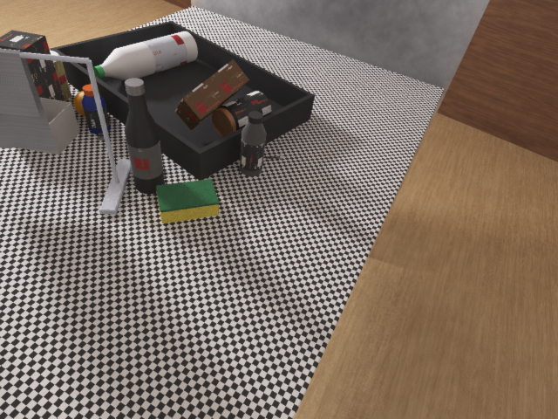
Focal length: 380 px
Input: Depth estimate for the sponge at (x=187, y=201), please.
Output: Looks like 73 centimetres.
Input: Depth estimate for the box at (x=211, y=94), please.
Output: Looks like 85 centimetres.
Input: Depth estimate for the bottle at (x=92, y=111), please.
Output: Looks like 86 centimetres.
Input: Depth estimate for the surface at (x=203, y=94), please.
Output: Looks like 84 centimetres.
